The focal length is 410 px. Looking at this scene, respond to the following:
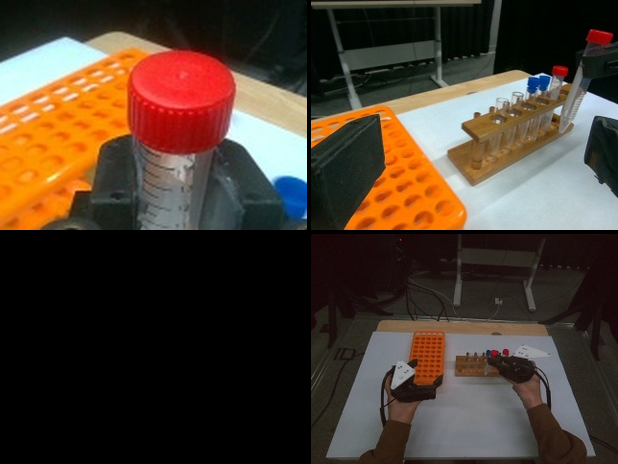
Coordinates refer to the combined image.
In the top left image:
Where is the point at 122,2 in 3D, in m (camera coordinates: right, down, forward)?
(-0.131, -0.460, 1.717)

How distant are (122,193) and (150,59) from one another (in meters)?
0.025

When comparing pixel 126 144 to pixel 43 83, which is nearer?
pixel 126 144

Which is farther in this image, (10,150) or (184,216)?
(10,150)

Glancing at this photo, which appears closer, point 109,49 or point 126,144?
point 126,144

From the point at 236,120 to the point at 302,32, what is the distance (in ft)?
4.499

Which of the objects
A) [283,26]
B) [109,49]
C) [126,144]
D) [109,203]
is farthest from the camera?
[283,26]

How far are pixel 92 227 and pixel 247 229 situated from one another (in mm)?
28

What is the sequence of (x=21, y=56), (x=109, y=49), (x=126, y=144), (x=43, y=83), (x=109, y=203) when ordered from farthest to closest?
(x=109, y=49)
(x=21, y=56)
(x=43, y=83)
(x=126, y=144)
(x=109, y=203)

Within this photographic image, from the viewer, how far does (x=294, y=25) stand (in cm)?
154.8

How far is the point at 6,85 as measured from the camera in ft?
1.663

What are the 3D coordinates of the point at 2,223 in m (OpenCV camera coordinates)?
(-0.101, 0.072, 0.261)

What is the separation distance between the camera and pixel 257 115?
1.497 ft

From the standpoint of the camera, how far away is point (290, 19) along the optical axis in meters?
1.537

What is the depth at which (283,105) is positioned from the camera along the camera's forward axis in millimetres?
472

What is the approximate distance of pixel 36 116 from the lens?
360 millimetres

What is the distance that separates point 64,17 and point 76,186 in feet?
4.005

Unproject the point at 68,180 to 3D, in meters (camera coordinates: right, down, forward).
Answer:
(-0.062, 0.048, 0.291)

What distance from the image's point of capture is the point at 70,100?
379mm

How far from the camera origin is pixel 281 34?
1573 mm

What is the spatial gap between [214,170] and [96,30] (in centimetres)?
158.6

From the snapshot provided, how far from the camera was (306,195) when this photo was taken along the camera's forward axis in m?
0.153

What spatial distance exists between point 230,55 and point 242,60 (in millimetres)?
54
